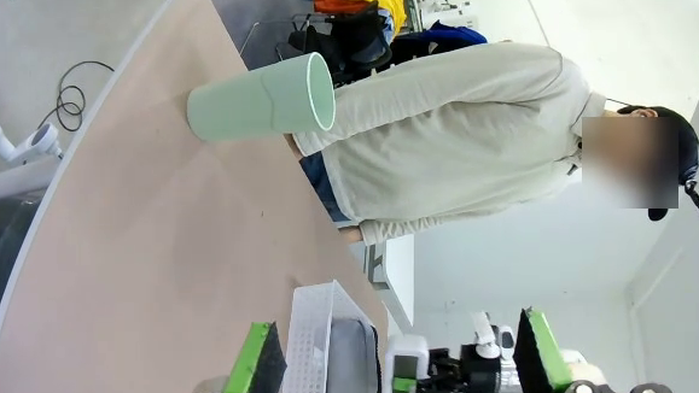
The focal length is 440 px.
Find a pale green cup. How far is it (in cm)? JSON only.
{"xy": [284, 97], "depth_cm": 43.4}
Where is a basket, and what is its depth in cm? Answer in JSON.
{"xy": [324, 301], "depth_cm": 69.8}
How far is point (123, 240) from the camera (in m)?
0.365
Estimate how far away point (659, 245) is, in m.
2.748
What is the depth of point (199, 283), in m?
0.473
